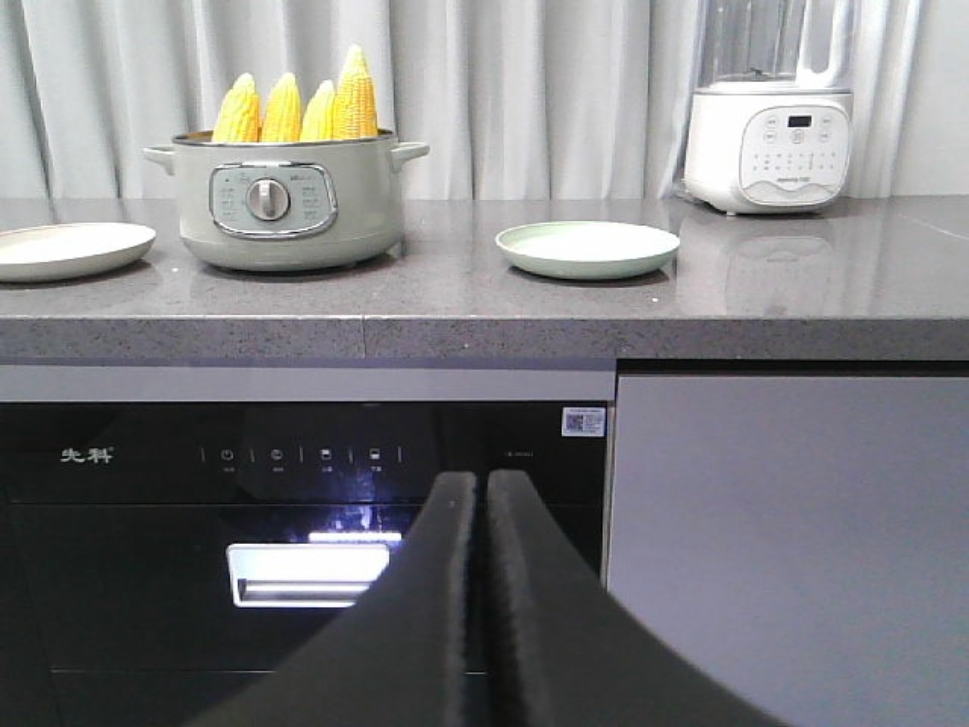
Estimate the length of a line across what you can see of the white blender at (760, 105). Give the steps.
Physical size ≈ 21.0 cm
Edge pixels: (692, 104), (849, 107)
Apparent size = √((849 − 692)² + (107 − 104)²) = 157 px
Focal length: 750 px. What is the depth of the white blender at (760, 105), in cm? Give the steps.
Depth = focal length × physical size ÷ apparent size = 750 × 21.0 ÷ 157 = 100.3 cm
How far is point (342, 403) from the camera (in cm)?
70.5
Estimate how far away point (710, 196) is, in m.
1.091
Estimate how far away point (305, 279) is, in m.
0.777
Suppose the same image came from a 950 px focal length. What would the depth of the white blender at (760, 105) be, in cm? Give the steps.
Depth = focal length × physical size ÷ apparent size = 950 × 21.0 ÷ 157 = 127.1 cm
